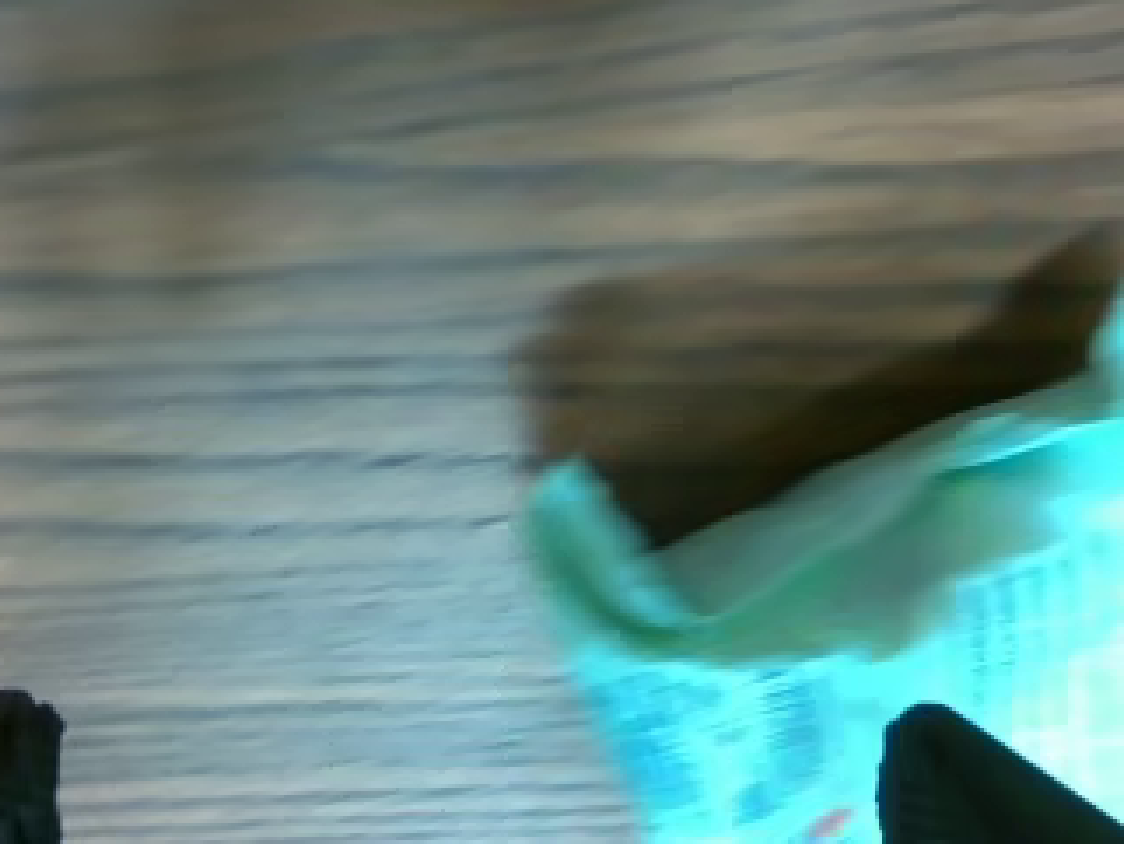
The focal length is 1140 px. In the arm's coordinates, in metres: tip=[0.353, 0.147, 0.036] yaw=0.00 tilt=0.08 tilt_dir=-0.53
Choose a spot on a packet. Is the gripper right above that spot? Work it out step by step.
Packet: pixel (1017, 572)
Going straight down, the gripper lands at: (475, 478)
Error right in the image: about 0.051 m
Error up in the image: about 0.005 m, after correcting for the viewing angle (in raw pixels, the point is below the landing spot)
Image right, in the arm's axes = (cos(yaw), sin(yaw)) = (cos(0.00), sin(0.00)) = (1.000, 0.000)
Image up, in the arm's axes = (-sin(yaw), cos(yaw)) = (0.000, 1.000)
Move = error right * image right + error up * image up = 0.051 * (1.000, 0.000) + 0.005 * (0.000, 1.000) = (0.051, 0.005) m
New position = tip + move = (0.353, 0.147) + (0.051, 0.005) = (0.404, 0.152) m
Distance to move = sqrt(0.051^2 + 0.005^2) = 0.051 m
Lined up (within 0.02 m)? 0.051 >= 0.02, so no
